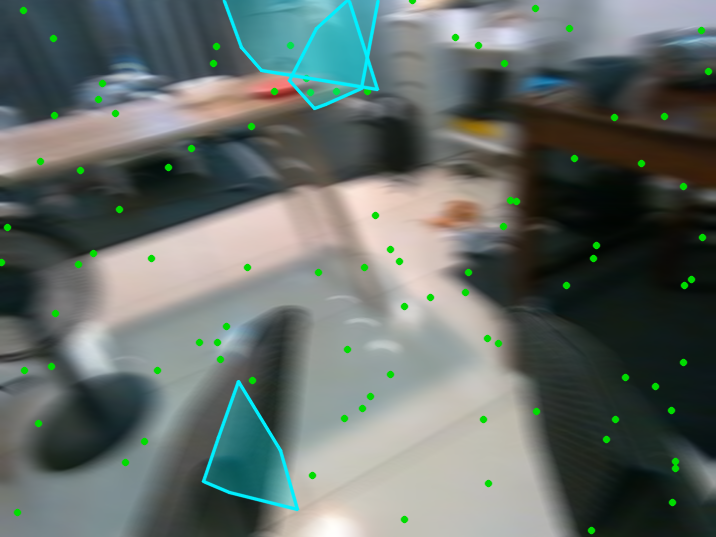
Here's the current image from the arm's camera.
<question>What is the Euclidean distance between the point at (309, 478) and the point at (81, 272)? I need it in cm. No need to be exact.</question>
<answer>67 centimeters</answer>
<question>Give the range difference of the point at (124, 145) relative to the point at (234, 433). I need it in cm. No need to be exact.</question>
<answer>80 centimeters</answer>
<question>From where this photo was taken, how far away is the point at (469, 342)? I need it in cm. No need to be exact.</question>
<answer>120 centimeters</answer>
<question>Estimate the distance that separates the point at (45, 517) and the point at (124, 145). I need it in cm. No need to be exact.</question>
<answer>78 centimeters</answer>
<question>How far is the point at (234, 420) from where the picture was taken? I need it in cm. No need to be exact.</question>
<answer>7 centimeters</answer>
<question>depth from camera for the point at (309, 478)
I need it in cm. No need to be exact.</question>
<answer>93 centimeters</answer>
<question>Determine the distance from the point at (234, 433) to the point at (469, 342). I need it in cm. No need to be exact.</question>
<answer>119 centimeters</answer>
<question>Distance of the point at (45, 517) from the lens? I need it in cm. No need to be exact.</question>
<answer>93 centimeters</answer>
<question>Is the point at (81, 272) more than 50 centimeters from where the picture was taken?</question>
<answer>yes</answer>
